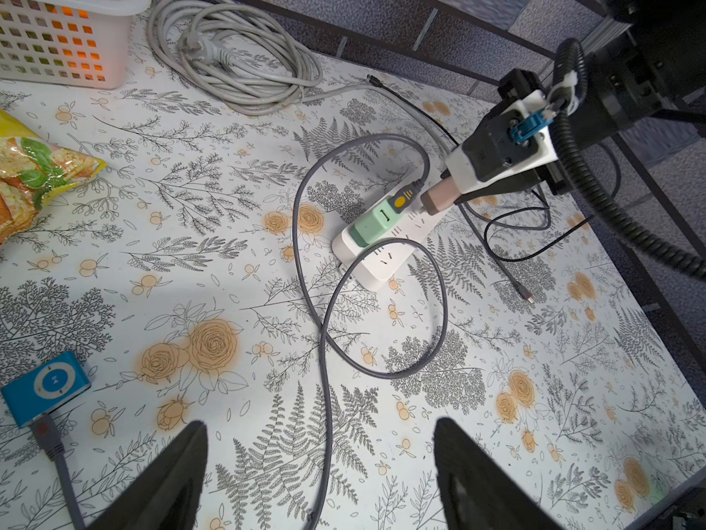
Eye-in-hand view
the blue music player distance (gripper tips) - 0.212 m.
the white power strip at 378,267 lateral side vs the fingertips - Right.
the white power strip at 378,267 ahead of fingertips along the tool axis - 0.227 m.
